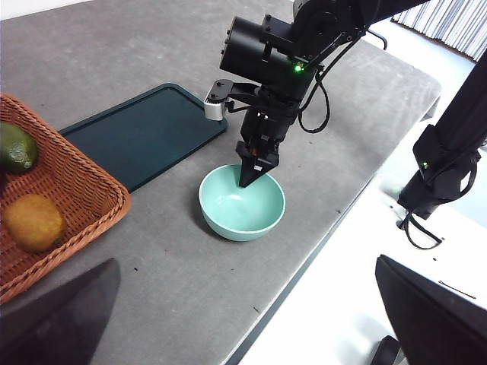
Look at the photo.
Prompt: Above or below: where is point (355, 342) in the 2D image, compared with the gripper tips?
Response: below

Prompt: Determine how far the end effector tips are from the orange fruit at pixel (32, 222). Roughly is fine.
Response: 36 centimetres

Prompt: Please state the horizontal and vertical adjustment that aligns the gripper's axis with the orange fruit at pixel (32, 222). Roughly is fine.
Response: 24 centimetres left; 11 centimetres down

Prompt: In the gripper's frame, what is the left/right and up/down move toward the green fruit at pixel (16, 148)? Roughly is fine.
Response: 30 centimetres left; 4 centimetres down

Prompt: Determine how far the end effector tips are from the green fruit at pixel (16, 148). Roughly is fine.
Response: 45 centimetres

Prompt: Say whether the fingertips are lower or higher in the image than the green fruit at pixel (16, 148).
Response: lower

